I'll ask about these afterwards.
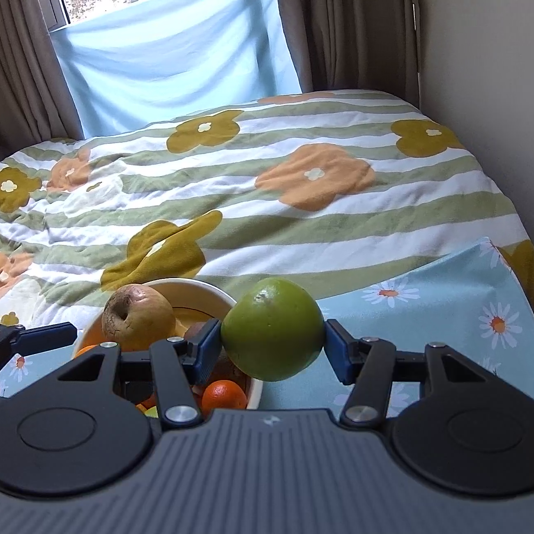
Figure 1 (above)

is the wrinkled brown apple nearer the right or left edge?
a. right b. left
b
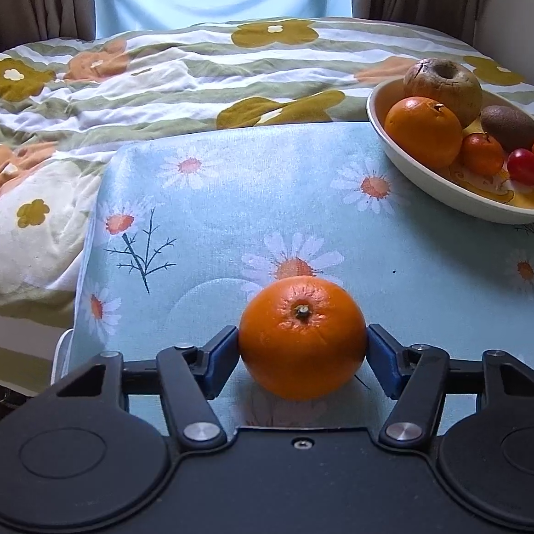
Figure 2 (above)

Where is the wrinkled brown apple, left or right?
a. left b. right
b
